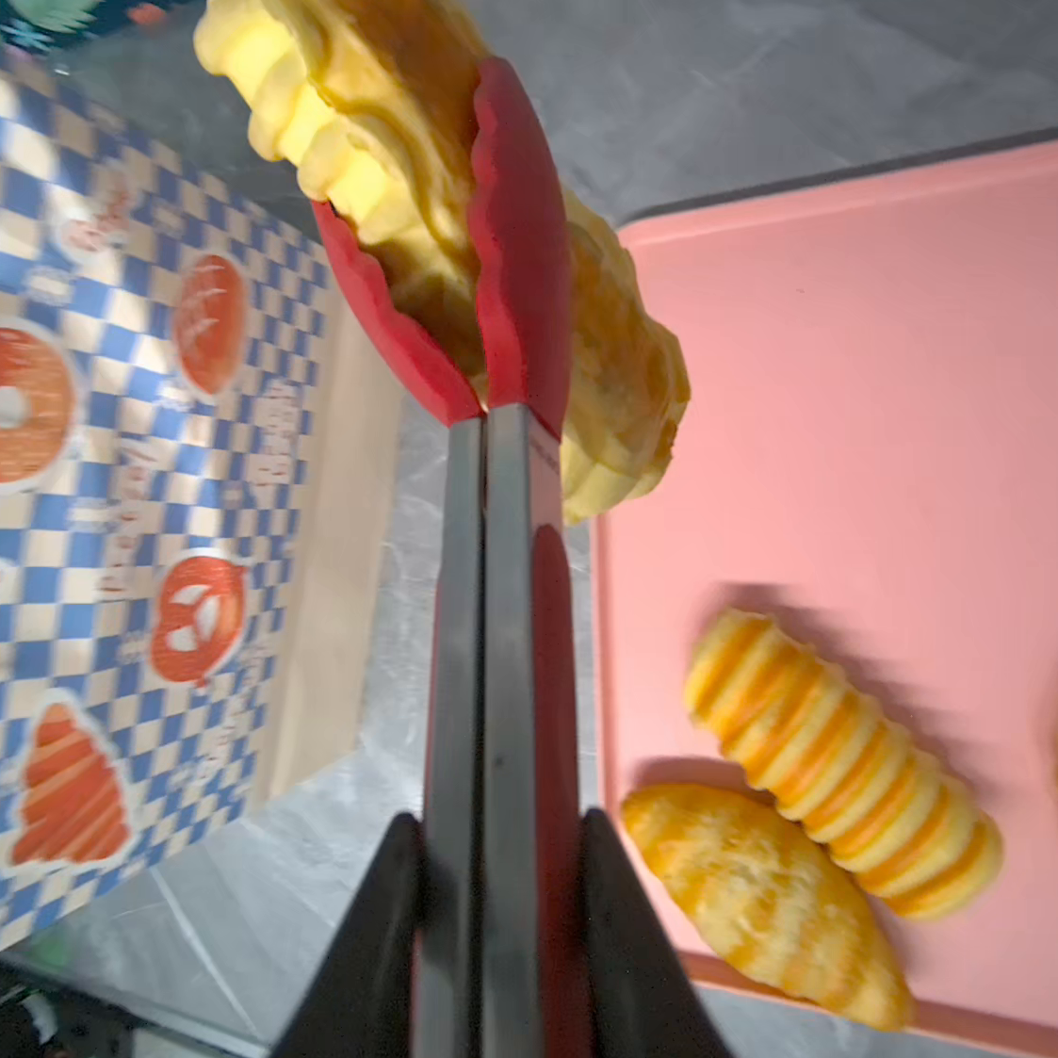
Going from the bottom of the image toward the top, which do you get to later: the glossy yellow oblong toy loaf located at (783, 913) or the ridged yellow loaf located at (814, 744)? The ridged yellow loaf
If this image were a map with north pointing up, which of the glossy yellow oblong toy loaf located at (783, 913) or the ridged yellow loaf located at (814, 744) would lie further north? The ridged yellow loaf
